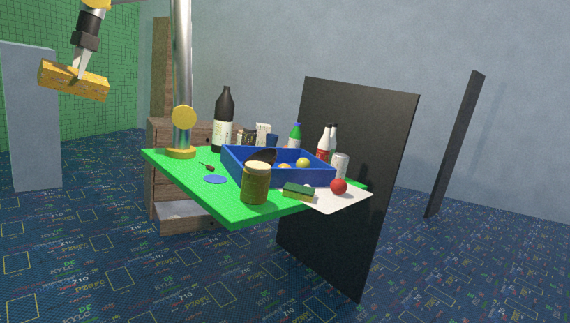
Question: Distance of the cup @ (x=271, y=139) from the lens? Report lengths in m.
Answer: 1.48

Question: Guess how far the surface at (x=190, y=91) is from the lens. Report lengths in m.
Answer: 1.16

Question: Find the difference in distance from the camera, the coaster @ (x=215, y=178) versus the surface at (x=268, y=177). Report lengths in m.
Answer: 0.15

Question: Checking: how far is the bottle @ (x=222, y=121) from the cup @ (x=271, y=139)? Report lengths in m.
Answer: 0.28

